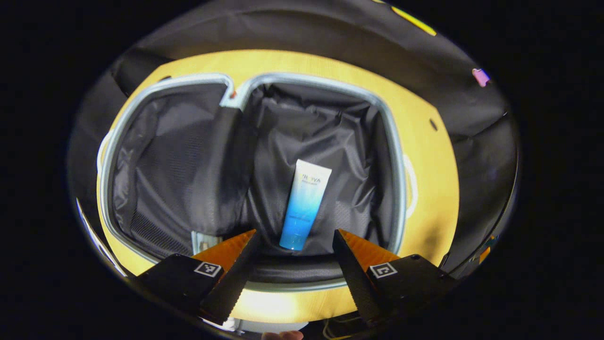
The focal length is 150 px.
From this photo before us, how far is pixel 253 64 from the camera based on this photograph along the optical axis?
252 mm

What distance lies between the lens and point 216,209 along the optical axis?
0.409 ft

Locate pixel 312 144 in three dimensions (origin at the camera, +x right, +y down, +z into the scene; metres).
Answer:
(0.017, -0.047, 0.223)

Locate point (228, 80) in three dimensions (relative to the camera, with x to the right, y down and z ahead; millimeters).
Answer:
(-105, -148, 159)

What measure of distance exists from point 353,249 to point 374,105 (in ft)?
0.777

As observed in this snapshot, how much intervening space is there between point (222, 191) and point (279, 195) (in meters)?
0.087

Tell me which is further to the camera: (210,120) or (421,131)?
(421,131)

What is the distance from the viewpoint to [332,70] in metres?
0.292

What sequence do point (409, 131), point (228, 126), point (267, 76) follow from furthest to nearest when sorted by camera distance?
point (409, 131), point (267, 76), point (228, 126)

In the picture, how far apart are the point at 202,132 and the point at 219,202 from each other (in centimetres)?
11.1

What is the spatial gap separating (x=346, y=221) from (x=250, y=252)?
0.473ft

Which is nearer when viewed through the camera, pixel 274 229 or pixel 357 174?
pixel 274 229

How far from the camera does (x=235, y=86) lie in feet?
0.771

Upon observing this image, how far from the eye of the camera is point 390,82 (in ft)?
1.092

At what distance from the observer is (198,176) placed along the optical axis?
0.130 metres

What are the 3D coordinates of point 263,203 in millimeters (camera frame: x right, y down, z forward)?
(-52, 49, 196)

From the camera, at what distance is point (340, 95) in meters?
0.204

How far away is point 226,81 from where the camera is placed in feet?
0.530

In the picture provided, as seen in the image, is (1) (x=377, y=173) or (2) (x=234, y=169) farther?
(1) (x=377, y=173)

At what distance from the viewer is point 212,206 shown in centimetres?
12.4

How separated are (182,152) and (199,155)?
33 millimetres

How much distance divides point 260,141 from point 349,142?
0.141 meters

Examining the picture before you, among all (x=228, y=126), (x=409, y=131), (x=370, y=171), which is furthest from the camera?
(x=409, y=131)
